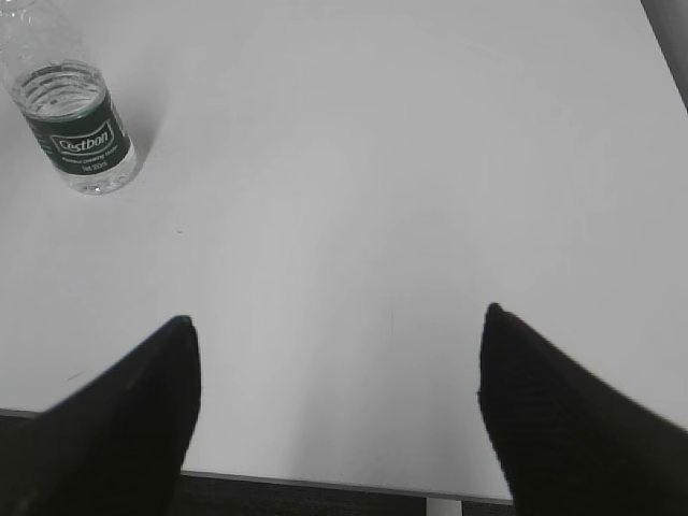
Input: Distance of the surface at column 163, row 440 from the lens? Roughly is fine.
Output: Around 4 in.
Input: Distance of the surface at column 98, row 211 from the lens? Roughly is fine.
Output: Around 16 in.
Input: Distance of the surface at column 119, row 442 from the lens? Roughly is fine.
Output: Around 3 in.
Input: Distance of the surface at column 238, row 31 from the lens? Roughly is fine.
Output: Around 21 in.
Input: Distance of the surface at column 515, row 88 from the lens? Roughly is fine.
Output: Around 20 in.
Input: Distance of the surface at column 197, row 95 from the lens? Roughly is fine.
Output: Around 19 in.
